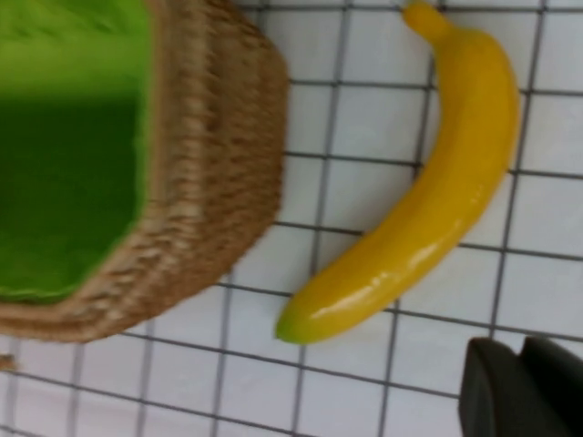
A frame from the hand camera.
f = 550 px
Question: Which is more close to camera, the spot at (415, 221) or the spot at (234, 328)?
Answer: the spot at (415, 221)

Question: From the camera, how far is the spot at (404, 391)?
Answer: 0.325 m

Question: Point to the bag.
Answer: not visible

